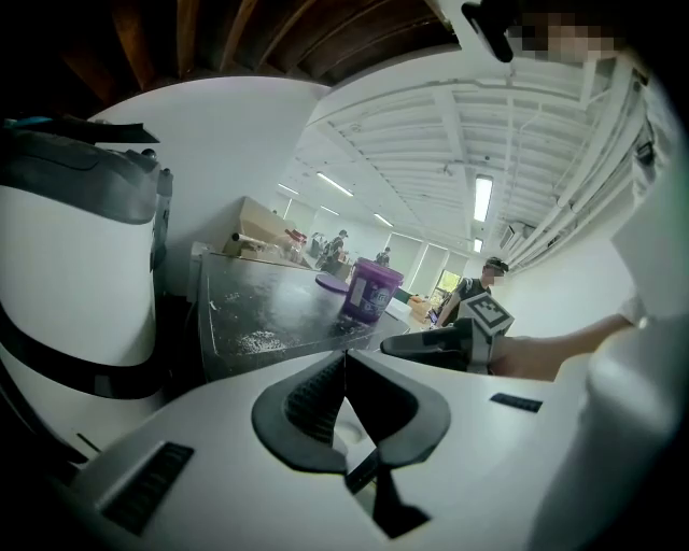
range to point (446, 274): 4.05 m
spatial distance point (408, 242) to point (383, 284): 4.44 m
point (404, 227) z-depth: 4.50 m
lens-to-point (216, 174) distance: 0.98 m
